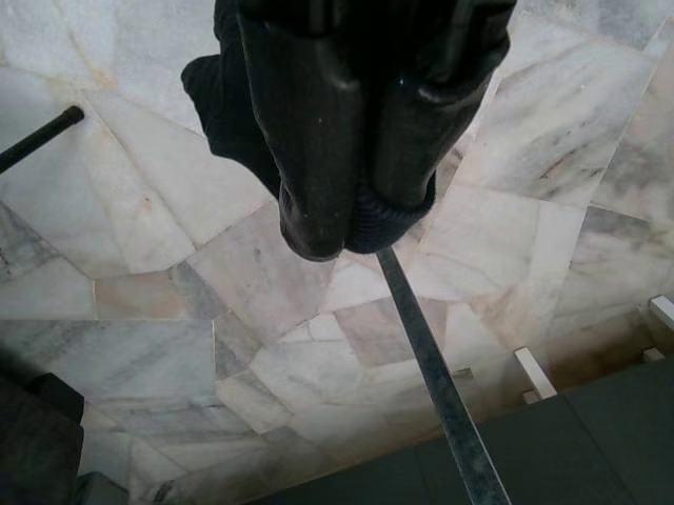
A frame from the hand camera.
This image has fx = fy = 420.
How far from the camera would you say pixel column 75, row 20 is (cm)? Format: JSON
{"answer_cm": 59.7}
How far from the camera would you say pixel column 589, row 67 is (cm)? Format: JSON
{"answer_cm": 74.1}
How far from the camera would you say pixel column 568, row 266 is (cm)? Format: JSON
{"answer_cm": 102.1}
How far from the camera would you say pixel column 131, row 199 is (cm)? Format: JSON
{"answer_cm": 76.3}
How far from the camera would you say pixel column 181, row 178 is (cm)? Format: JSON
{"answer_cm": 75.4}
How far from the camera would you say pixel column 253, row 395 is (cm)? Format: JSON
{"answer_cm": 112.8}
